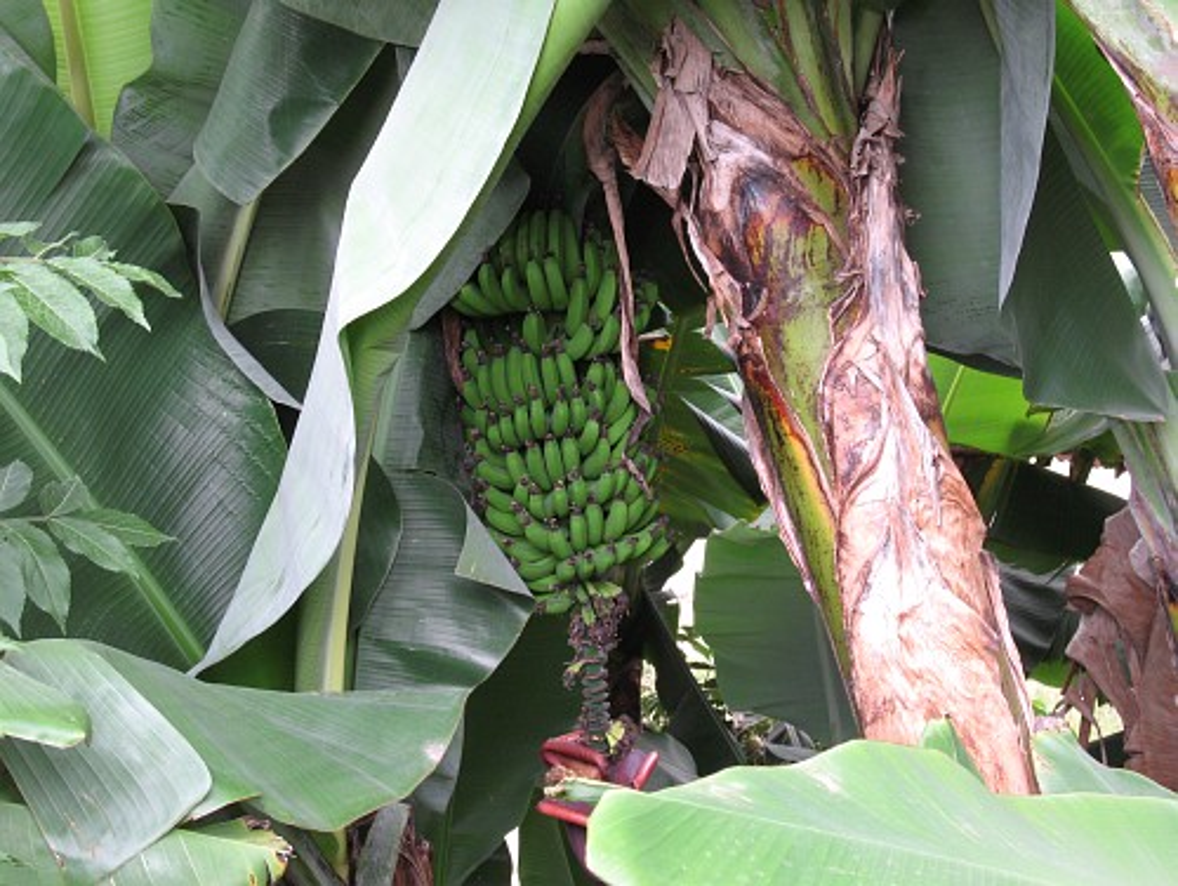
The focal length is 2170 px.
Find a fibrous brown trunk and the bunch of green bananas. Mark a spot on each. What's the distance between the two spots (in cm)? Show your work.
Fibrous brown trunk: at (842, 399), depth ≈ 330.0 cm
Bunch of green bananas: at (554, 413), depth ≈ 387.6 cm
Gap in the image plane ≈ 44.6 cm
Depth gap = 387.6 - 330.0 = 57.6 cm
Distance = √(gap in the image plane² + depth gap²) = √(44.6² + 57.6²) = 72.8 cm
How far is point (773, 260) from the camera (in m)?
3.404
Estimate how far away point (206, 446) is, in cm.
391.2
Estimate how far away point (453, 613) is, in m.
3.903
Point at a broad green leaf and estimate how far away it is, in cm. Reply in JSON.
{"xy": [302, 743], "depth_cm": 317.4}
